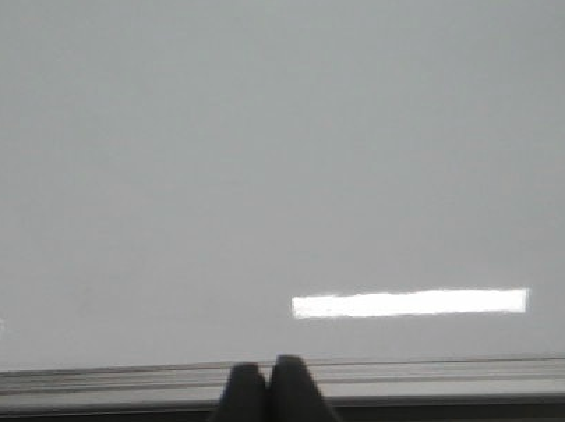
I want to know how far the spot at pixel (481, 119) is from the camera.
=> 32 cm, roughly.
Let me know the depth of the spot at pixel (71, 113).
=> About 35 cm from the camera.
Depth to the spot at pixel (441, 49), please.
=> Depth: 33 cm.
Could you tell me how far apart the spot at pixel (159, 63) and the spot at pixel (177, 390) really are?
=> ~16 cm
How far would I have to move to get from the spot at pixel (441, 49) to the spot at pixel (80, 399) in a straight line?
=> approx 24 cm
